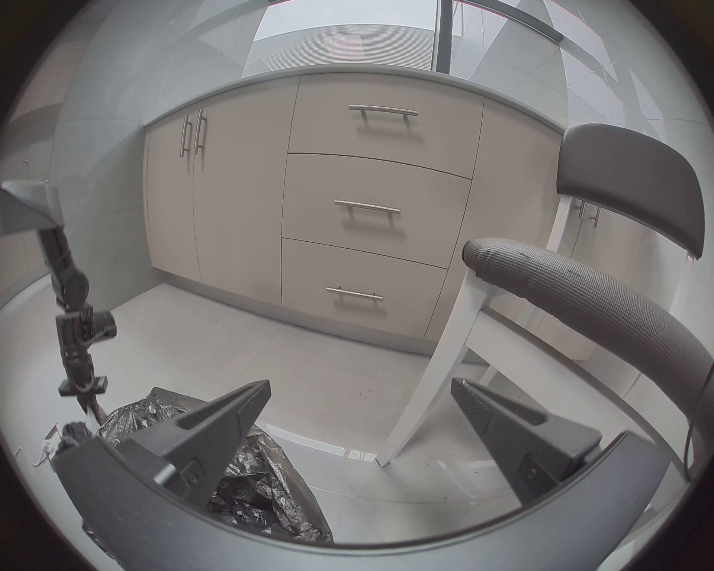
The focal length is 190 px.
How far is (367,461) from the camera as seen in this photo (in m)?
0.31

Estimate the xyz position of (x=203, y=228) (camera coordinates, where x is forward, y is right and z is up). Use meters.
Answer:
(0.532, -0.527, 0.194)

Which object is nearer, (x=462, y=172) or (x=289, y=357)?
(x=462, y=172)

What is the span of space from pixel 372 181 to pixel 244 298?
2.039 ft

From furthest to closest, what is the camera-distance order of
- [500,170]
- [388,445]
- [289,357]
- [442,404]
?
[289,357]
[442,404]
[500,170]
[388,445]

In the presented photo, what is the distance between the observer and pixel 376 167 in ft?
1.30

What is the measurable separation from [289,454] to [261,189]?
2.086 ft

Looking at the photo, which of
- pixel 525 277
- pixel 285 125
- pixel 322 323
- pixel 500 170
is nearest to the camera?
pixel 525 277

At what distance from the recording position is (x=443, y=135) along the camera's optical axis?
1.112ft

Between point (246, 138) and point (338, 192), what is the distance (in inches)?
12.52

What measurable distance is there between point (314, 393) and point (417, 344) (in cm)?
37.2

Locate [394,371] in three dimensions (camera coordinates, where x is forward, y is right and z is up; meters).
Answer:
(0.560, 0.115, -0.267)

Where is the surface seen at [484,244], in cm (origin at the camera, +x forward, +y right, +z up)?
(13.4, 10.1, 3.2)

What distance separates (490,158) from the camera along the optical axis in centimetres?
33.7

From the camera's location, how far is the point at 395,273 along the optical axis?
491mm

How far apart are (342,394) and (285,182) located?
56.7 centimetres

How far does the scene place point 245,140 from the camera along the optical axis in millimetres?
404

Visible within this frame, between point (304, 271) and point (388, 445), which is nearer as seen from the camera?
point (388, 445)

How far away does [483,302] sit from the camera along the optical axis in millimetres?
150

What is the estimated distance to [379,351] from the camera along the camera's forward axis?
25.07 inches

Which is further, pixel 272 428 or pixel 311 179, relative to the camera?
pixel 311 179

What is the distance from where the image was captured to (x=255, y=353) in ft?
1.74

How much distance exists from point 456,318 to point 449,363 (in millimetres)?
50
